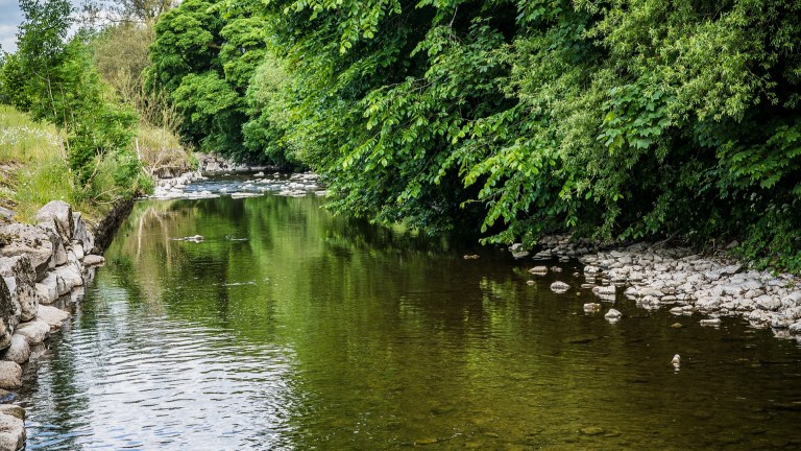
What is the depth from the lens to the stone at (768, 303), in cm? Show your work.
Opposite edges: (754, 301), (781, 303)
Physical size across the view ≈ 39.5 cm
Size in the image = sqrt((781 - 754)^2 + (303 - 301)^2) = 27 px
Focal length ≈ 780 px
Distance from the camera = focal length * physical size / size in the image = 780 * 39.5 / 27 = 1141.1 cm
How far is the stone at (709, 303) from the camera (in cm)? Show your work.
Opposite edges: (695, 303), (721, 303)
Physical size across the view ≈ 39.2 cm
Size in the image = 721 - 695 = 26 px
Distance from the camera = focal length * physical size / size in the image = 780 * 39.2 / 26 = 1176.0 cm
